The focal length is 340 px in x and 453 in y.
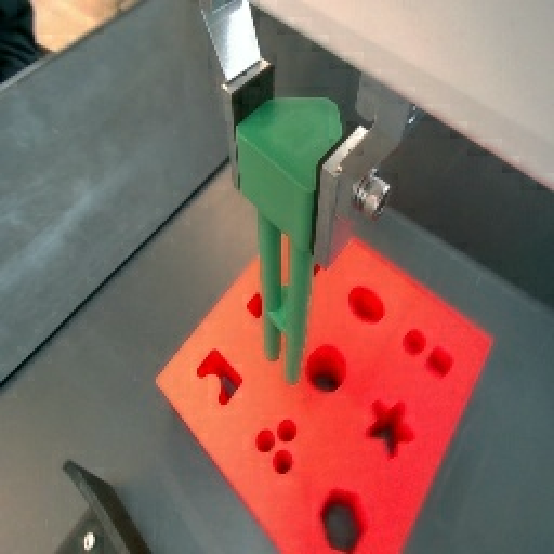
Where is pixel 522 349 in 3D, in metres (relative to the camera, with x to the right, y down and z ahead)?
(0.271, 0.059, 0.360)

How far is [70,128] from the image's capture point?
431 mm

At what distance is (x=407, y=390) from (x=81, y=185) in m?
0.425

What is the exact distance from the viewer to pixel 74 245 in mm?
427

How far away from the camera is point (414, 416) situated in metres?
0.290

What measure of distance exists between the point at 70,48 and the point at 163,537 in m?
0.452

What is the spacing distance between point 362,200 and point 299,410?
217 millimetres

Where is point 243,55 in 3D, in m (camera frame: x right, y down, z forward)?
(-0.010, -0.064, 0.128)

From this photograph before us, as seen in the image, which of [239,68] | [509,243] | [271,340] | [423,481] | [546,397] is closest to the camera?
[239,68]

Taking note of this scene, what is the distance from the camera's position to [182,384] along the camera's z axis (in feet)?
1.049

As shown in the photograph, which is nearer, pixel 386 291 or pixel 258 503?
pixel 258 503

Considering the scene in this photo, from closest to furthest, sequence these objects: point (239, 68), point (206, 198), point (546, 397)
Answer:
point (239, 68)
point (546, 397)
point (206, 198)

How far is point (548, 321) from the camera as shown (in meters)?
0.371

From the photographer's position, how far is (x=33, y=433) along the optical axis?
360 mm

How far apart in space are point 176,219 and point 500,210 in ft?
1.329

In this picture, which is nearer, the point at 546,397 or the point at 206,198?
the point at 546,397

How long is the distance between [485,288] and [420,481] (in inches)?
8.54

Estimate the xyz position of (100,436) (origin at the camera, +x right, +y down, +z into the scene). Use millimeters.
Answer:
(-180, 126, 353)

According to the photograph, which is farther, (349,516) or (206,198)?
(206,198)

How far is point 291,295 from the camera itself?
0.560 ft

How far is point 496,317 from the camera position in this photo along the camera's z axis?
0.379m

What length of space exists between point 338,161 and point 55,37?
2505 mm

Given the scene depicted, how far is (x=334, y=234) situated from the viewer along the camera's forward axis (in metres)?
0.124
